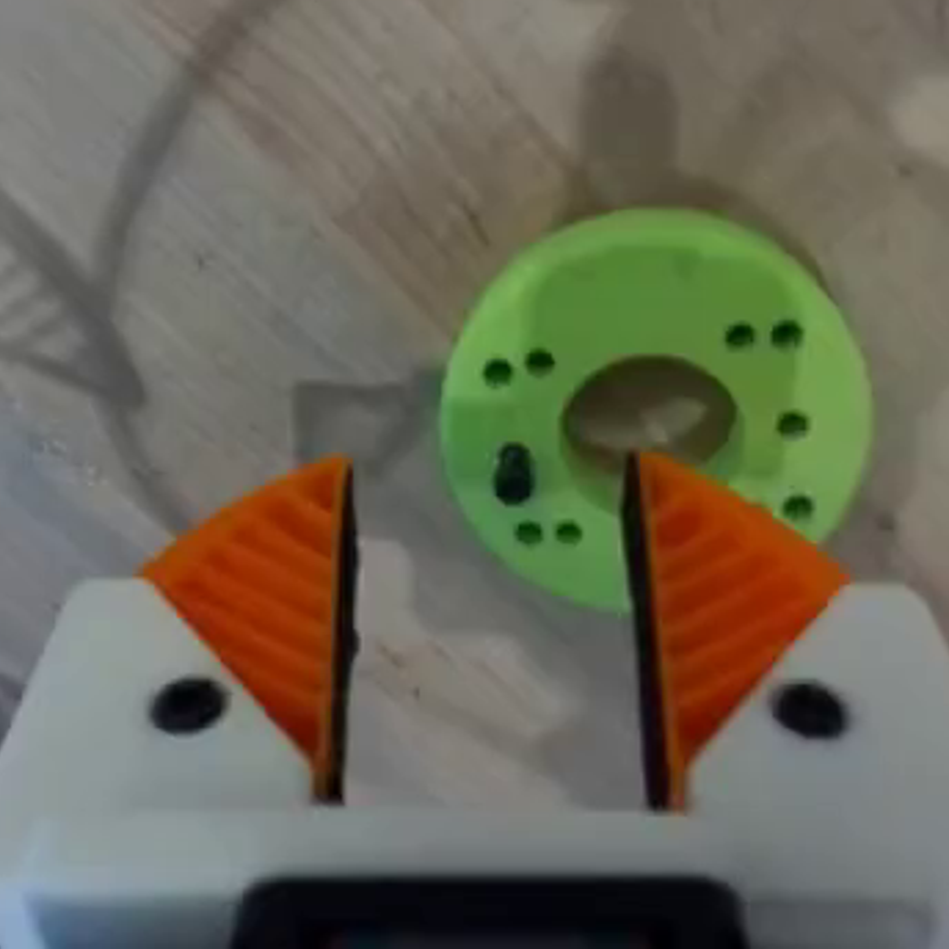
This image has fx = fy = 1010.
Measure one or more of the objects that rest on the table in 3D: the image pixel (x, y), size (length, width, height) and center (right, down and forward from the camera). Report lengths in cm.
green plastic ring: [710, 293], [8.5, 8.0, 2.3], [3.5, -1.6, 21.3] cm

